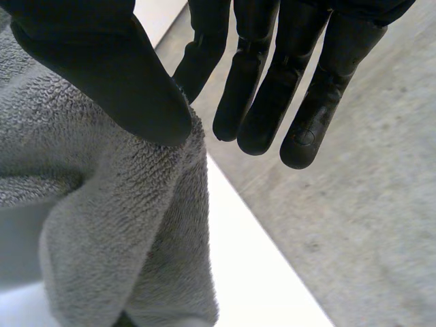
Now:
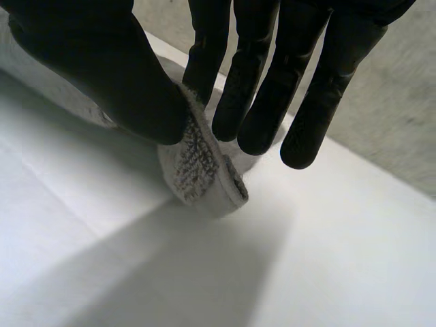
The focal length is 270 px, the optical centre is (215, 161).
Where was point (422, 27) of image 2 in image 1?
[429, 248]
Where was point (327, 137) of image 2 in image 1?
[315, 300]
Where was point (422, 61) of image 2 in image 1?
[423, 278]
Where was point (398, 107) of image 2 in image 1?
[389, 307]
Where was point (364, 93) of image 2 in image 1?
[362, 278]
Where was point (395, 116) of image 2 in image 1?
[385, 314]
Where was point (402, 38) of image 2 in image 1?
[409, 248]
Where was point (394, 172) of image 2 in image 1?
out of view
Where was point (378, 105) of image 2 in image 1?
[371, 296]
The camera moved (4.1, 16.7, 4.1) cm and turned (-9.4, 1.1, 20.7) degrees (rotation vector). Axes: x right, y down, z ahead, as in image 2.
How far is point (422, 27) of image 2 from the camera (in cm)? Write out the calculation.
Match in image 1: (429, 248)
Lens distortion: small
Corrected for the turn = (429, 248) rotated by (9.4, -1.1, -20.7) degrees = (426, 125)
Parallax in y = 125 - 27 = 98 px
Pixels from centre = 125 - 161 = -36 px
Depth = (focal length · move down - pixels from centre · move ahead) / parallax = (270 · 16.7 - (-36) · 4.1) / 98 = (4509 - (-147.6)) / 98 = 4656.6 / 98 = 47.5 cm
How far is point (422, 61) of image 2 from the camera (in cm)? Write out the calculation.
Match in image 1: (423, 278)
Lens distortion: small
Corrected for the turn = (423, 278) rotated by (9.4, -1.1, -20.7) degrees = (427, 154)
Parallax in y = 154 - 61 = 93 px
Pixels from centre = 154 - 161 = -7 px
Depth = (focal length · move down - pixels from centre · move ahead) / parallax = (270 · 16.7 - (-7) · 4.1) / 93 = (4509 - (-28.7)) / 93 = 4537.7 / 93 = 48.8 cm
